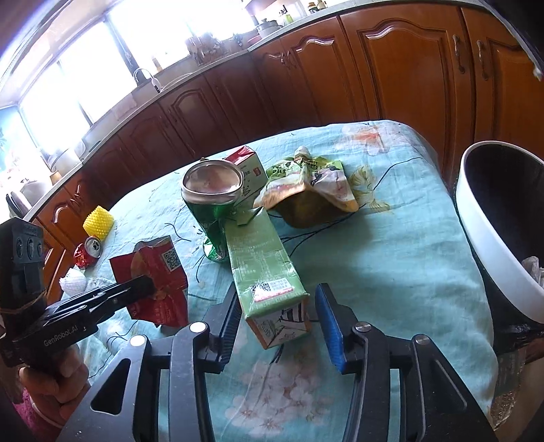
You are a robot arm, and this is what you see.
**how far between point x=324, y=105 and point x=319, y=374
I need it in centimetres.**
111.7 centimetres

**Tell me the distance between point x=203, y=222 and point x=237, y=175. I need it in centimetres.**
4.2 centimetres

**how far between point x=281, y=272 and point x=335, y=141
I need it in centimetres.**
22.5 centimetres

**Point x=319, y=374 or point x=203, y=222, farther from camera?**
point x=203, y=222

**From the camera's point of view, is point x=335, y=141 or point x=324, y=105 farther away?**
point x=324, y=105

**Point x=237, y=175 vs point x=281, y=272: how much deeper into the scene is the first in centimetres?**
4.4 centimetres

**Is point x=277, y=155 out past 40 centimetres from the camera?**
no

